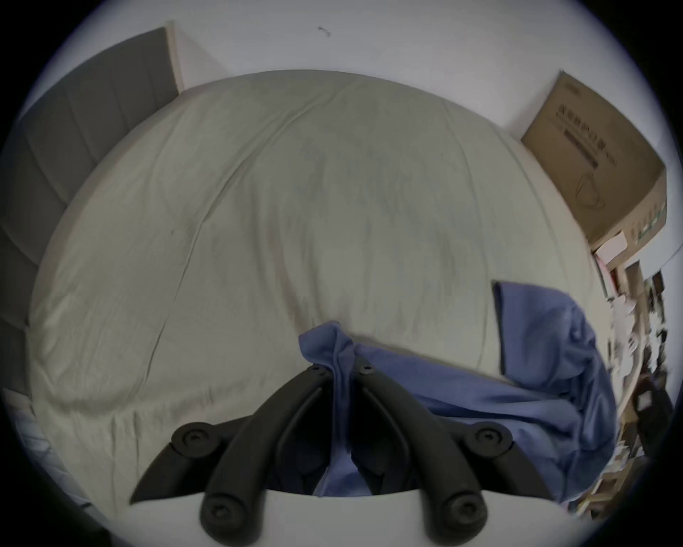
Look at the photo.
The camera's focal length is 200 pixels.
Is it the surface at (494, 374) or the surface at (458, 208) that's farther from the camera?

the surface at (458, 208)

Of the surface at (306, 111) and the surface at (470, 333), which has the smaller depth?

the surface at (470, 333)

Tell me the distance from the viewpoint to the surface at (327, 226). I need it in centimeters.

about 15.9 centimeters

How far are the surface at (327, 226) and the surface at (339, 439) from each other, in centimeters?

about 14.6 centimeters

